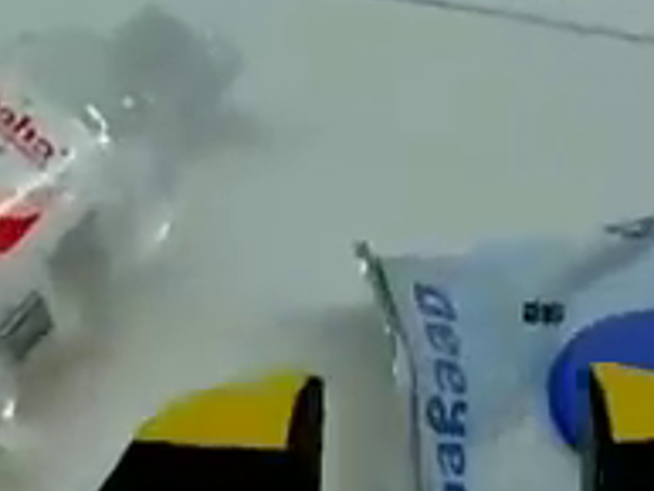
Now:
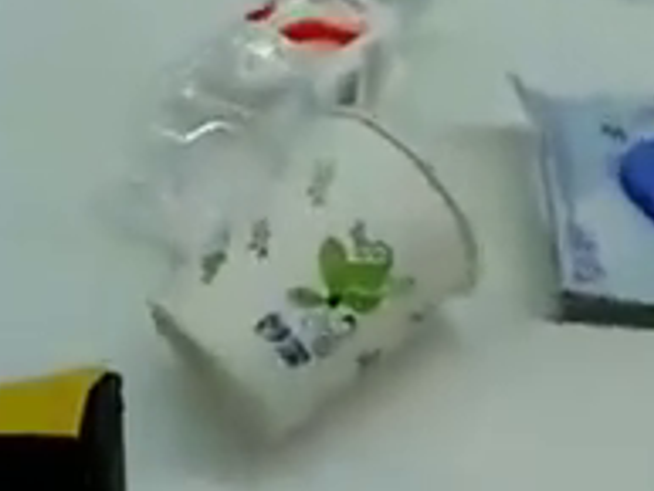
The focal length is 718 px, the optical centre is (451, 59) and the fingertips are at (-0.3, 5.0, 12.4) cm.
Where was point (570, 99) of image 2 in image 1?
[469, 260]
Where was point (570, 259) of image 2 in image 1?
out of view
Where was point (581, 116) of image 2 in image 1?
[488, 292]
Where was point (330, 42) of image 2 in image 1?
out of view
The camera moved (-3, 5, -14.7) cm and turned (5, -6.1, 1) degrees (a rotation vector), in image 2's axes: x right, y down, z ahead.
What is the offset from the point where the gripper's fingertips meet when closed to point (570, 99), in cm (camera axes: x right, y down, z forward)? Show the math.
Same point in image 1: (469, 260)
Lens distortion: small
With the camera's turn undone = (469, 260) rotated by (-5, 6.1, -1) degrees = (552, 331)
Shift in y = 331 - 99 = 232 px
Pixels from centre = 331 - 59 = 272 px
Depth = (focal length * move down - pixels from centre * move ahead) / shift = (718 * 5 - 272 * (-14.7)) / 232 = (3590 - (-3998.4)) / 232 = 7588.4 / 232 = 32.7 cm
Right of the camera = (x - centre x) * depth / focal length = (570 - 451) * 32.7 / 718 = 5.4 cm
Down from the camera = (y - centre y) * depth / focal length = (99 - 59) * 32.7 / 718 = 1.8 cm
Offset = (right, down, depth) - fingertips = (5.4, 1.8, 32.7) - (-0.3, 5.0, 12.4) = (5.7, -3.2, 20.3) cm
Would the fingertips close on that exact spot? no
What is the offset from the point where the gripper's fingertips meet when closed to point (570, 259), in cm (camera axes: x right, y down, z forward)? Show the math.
Same point in image 1: out of view, so can't triangulate
Depth ≈ 25.7 cm
Right of the camera ≈ 4.4 cm
Down from the camera ≈ 7.4 cm
Offset = (right, down, depth) - fingertips = (4.4, 7.4, 25.7) - (-0.3, 5.0, 12.4) = (4.7, 2.4, 13.3) cm
Would the fingertips close on that exact spot? no
